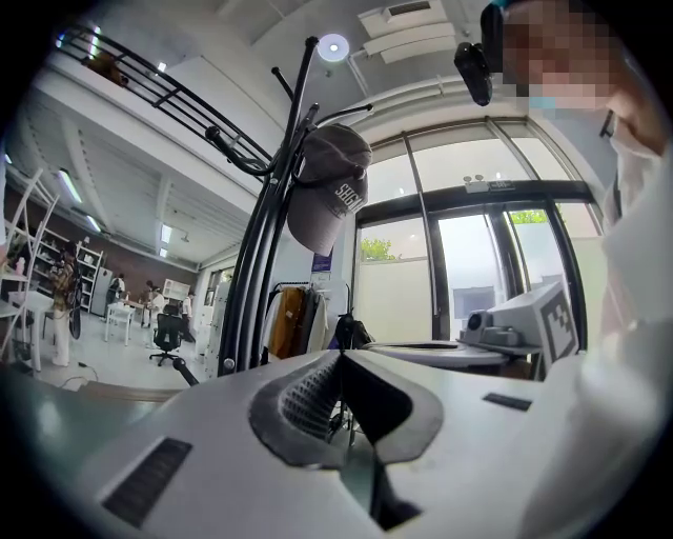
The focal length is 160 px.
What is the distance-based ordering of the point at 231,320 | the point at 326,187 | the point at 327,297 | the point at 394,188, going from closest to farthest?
the point at 231,320
the point at 326,187
the point at 327,297
the point at 394,188

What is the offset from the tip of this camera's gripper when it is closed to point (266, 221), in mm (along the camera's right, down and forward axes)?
(-105, -118, 86)

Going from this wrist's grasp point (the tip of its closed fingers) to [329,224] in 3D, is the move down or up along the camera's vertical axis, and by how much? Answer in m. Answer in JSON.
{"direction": "up", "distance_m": 0.132}

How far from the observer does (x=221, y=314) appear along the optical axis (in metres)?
2.096

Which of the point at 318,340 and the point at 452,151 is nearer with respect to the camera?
the point at 318,340

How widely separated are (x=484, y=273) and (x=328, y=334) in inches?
63.95

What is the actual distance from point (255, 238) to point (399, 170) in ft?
9.319

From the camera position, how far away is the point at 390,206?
6.529 feet

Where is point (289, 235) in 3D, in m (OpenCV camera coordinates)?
(-0.792, -0.554, 2.434)

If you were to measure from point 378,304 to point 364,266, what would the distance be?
0.519 m

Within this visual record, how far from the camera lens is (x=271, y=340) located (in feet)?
4.166

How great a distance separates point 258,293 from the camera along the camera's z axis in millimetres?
180

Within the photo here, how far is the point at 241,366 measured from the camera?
0.145 meters

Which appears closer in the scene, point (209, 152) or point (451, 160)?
point (209, 152)

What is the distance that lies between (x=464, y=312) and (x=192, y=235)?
16.362 ft

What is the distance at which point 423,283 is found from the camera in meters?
1.585

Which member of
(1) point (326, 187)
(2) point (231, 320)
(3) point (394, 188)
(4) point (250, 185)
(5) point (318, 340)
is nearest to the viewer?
(2) point (231, 320)

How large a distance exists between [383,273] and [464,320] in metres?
1.002

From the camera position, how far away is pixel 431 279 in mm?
1467

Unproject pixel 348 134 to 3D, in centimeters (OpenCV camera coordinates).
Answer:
(1.7, -25.6, 24.6)

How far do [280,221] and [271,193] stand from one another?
43mm

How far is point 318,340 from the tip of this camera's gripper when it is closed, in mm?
1269

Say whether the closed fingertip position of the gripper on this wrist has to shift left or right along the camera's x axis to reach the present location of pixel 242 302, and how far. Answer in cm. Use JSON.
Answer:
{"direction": "left", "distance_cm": 11.9}

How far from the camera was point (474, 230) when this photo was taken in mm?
1436

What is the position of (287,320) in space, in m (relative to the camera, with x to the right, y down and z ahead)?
(-0.480, 0.466, 1.394)

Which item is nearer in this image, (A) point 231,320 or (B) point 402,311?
(A) point 231,320

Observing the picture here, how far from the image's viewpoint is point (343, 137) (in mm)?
243
